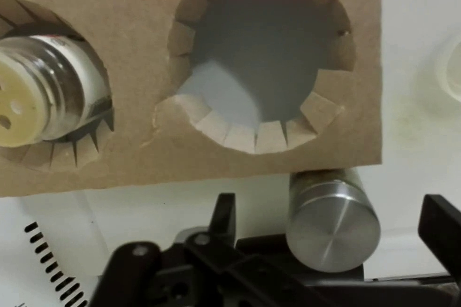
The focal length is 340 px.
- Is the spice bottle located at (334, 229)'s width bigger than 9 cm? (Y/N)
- N
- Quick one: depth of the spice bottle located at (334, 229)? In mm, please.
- The camera is 163 mm from the spice bottle located at (334, 229).
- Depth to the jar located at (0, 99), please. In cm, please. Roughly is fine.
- Looks like 14 cm.
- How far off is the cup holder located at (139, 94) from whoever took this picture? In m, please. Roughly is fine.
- That's 0.16 m.
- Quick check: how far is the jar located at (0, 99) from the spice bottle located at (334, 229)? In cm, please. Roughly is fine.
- About 15 cm apart.
